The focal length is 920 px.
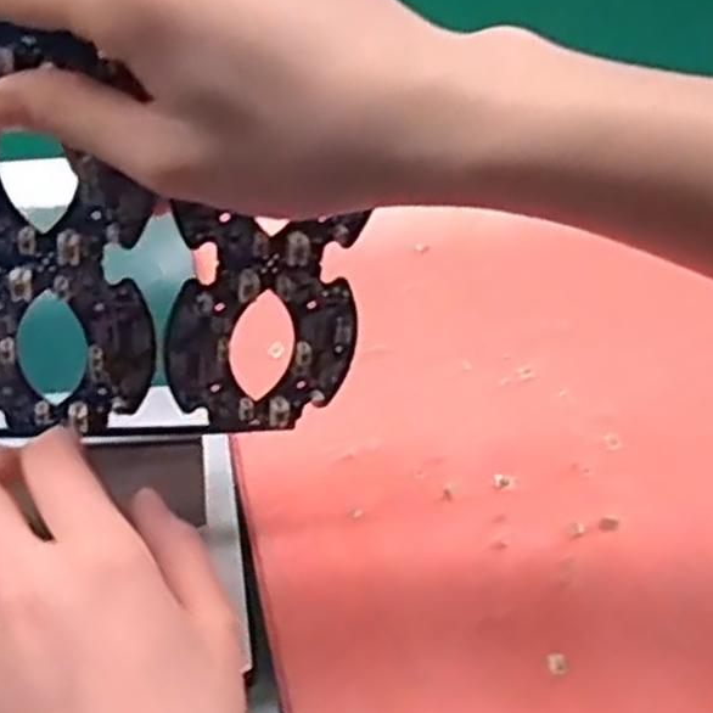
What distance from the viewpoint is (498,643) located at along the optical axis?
0.355 m

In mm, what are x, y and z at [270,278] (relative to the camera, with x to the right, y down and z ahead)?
(-29, -25, 302)

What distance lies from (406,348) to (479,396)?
0.042 metres

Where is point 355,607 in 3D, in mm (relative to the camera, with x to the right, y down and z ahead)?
(-1, 101, 359)

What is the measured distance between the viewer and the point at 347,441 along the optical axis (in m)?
0.407

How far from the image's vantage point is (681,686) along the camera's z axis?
0.357 metres

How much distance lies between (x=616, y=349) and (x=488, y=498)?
113 millimetres

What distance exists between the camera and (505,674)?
34.8 cm

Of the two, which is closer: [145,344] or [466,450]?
[145,344]

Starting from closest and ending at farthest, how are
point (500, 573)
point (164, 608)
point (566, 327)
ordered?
point (164, 608), point (500, 573), point (566, 327)

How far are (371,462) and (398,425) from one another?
0.025 m

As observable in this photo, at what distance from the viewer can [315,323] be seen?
319 mm

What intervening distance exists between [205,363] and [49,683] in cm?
12.2

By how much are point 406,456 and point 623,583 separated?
4.13 inches

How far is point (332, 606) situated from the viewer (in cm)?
35.9

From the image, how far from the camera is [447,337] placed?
457 mm

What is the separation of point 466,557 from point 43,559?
0.621 ft

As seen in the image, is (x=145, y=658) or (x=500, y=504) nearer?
(x=145, y=658)

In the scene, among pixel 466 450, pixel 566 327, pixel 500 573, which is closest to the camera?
pixel 500 573

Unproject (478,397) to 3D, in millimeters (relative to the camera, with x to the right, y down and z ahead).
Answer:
(57, 20, 438)

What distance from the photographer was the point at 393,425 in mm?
417

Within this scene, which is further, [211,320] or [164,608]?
[211,320]

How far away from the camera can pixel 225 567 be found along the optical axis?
1.201ft
